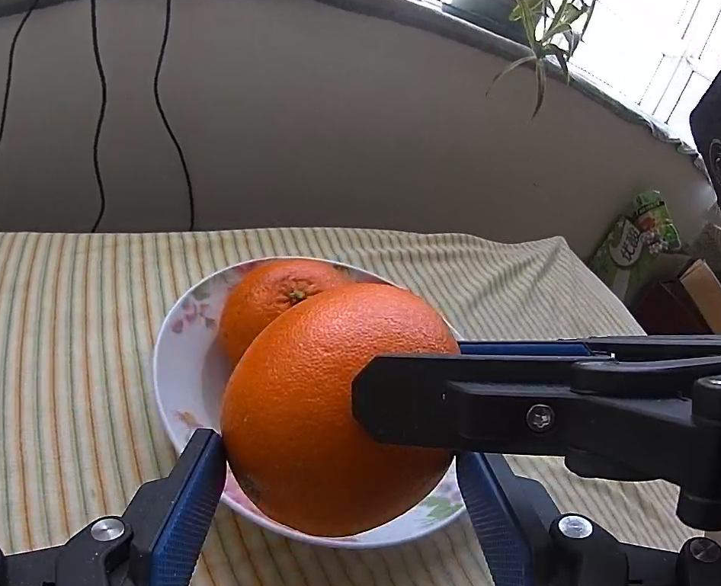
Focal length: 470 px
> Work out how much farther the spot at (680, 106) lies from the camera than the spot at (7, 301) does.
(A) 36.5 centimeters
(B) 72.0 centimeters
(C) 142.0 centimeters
(C)
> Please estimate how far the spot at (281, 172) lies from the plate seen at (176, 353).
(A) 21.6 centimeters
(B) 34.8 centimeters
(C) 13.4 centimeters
(B)
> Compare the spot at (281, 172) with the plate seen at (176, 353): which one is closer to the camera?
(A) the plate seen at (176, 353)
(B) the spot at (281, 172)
(A)
